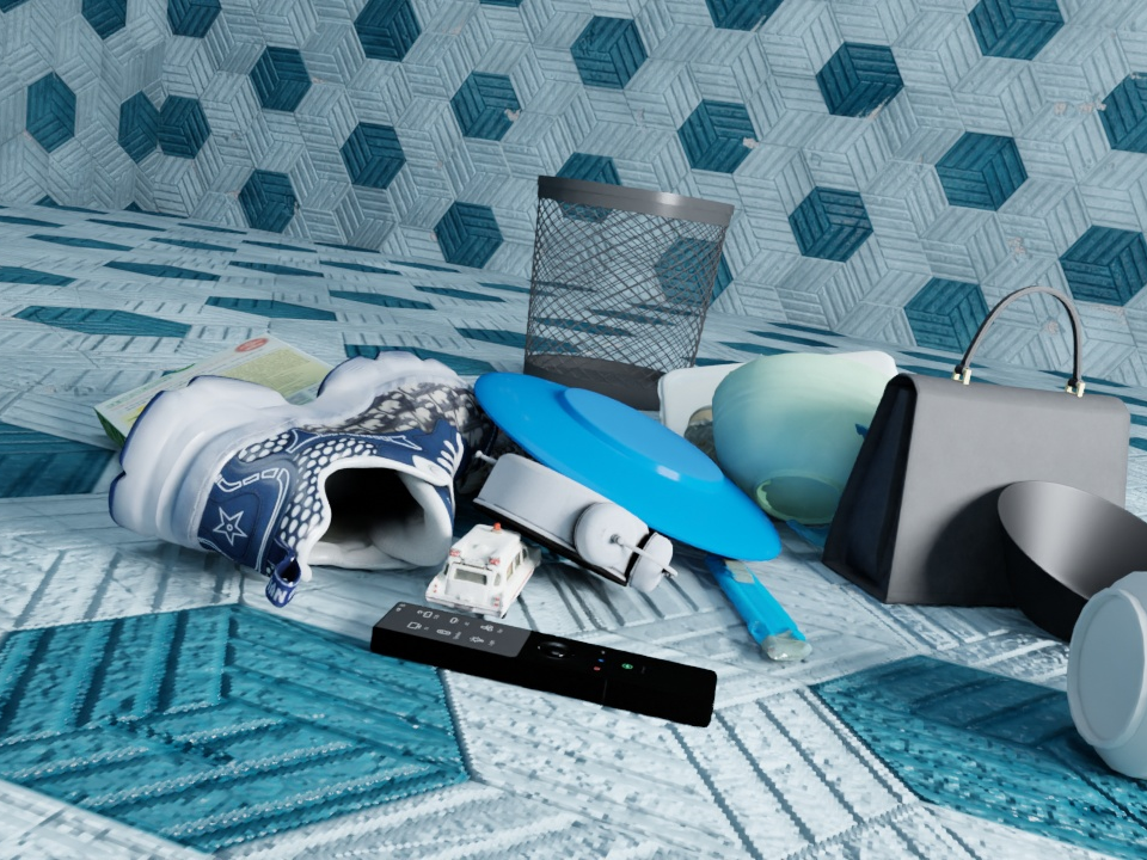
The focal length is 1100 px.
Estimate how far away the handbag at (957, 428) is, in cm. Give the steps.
Endpoints: (1012, 293), (1012, 606)
True size ≈ 19.8 cm
Size in pixels = 606 - 293 = 313 px
Distance from the camera = focal length * true size / size in pixels = 1100 * 19.8 / 313 = 69.6 cm
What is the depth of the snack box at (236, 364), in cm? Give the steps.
Endpoints: (95, 413), (324, 362)
True size ≈ 15.3 cm
Size in pixels = sqrt((324 - 95)^2 + (413 - 362)^2) = 235 px
Distance from the camera = focal length * true size / size in pixels = 1100 * 15.3 / 235 = 71.6 cm
